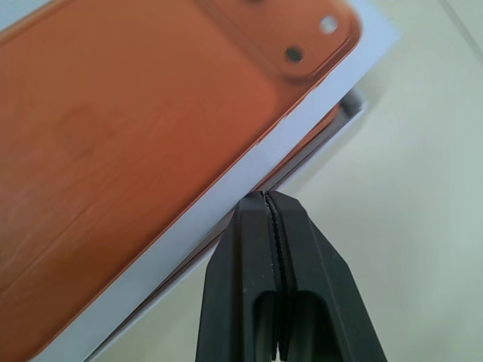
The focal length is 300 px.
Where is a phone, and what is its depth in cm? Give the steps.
Location: (133, 101)
Endpoints: (19, 22), (193, 202)
Apparent size = √((193 − 19)² + (202 − 22)²) = 250 px
Actual size ≈ 8.0 cm
Distance = focal length × actual size / apparent size = 300 × 8.0 / 250 = 9.6 cm
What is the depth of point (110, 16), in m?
0.097
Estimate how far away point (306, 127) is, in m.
0.101
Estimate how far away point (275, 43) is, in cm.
10.3
